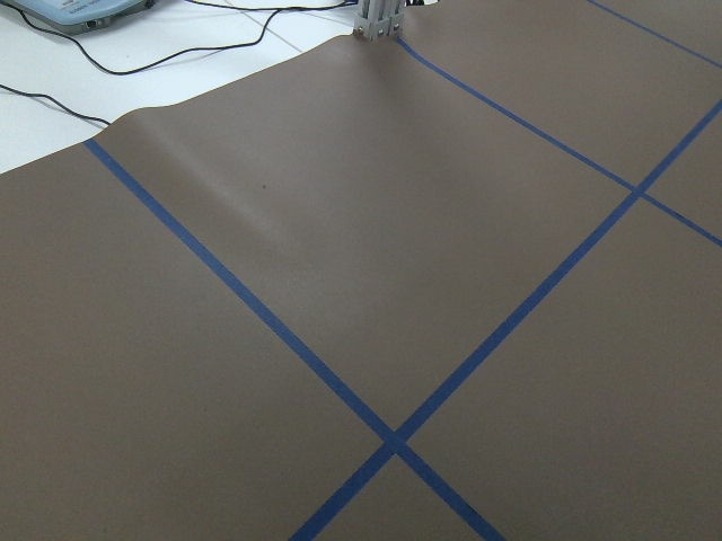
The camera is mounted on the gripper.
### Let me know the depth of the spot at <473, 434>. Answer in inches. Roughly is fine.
15 in

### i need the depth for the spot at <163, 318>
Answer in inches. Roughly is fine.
15 in

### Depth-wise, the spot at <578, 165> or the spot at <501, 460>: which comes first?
The spot at <501, 460>

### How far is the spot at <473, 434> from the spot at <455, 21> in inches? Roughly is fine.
24 in

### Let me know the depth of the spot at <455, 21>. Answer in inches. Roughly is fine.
29 in

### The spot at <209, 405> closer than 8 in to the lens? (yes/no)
No

